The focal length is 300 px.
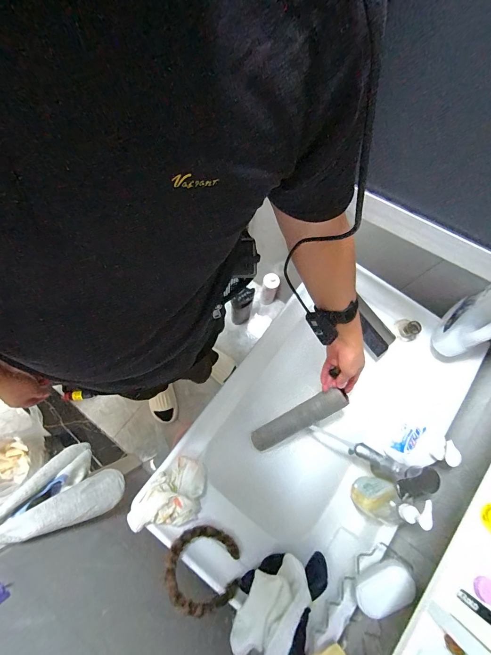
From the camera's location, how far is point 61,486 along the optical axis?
74.1cm

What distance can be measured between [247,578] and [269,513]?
0.127 m

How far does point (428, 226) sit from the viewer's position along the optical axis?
0.435 metres

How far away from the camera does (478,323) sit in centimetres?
64.7

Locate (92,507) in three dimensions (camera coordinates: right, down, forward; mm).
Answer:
(-369, 435, 725)

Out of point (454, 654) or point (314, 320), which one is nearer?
point (454, 654)

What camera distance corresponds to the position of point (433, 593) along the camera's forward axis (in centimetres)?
34.5

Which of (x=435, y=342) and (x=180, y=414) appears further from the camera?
(x=180, y=414)

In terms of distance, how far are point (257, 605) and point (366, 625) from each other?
0.195m

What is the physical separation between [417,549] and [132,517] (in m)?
0.550

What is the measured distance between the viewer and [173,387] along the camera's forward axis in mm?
1441

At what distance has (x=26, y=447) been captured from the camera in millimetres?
1187

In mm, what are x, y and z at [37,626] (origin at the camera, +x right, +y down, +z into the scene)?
(-331, 476, 478)

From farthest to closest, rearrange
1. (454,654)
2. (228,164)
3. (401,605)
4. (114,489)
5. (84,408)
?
1. (84,408)
2. (114,489)
3. (401,605)
4. (454,654)
5. (228,164)

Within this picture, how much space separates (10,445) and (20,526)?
803 mm

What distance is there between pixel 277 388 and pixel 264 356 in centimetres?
9.7

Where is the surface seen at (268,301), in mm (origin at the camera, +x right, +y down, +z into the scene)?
(115, -129, 1507)

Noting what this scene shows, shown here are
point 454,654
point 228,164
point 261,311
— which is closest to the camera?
point 228,164

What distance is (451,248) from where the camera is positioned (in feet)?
1.475

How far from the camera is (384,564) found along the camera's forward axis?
1.714 ft

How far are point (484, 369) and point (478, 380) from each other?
29 mm

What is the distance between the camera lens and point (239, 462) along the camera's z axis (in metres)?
0.745

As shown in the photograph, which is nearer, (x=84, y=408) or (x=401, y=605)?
(x=401, y=605)
